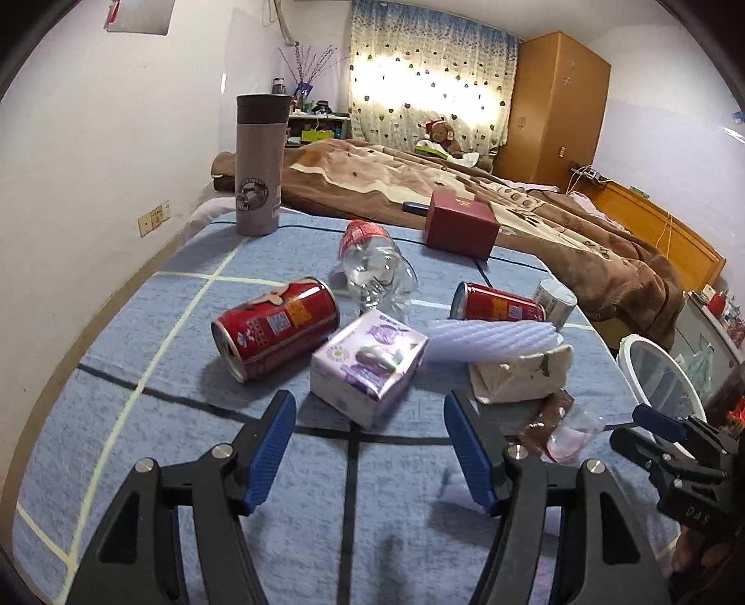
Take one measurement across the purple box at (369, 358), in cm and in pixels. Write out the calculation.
True size ≈ 7.5 cm
Edges: (335, 408), (396, 319)
Size in pixels = √((396 - 335)² + (408 - 319)²) = 108 px
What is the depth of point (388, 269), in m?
0.235
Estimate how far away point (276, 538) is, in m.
0.112
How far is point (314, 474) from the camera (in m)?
0.146
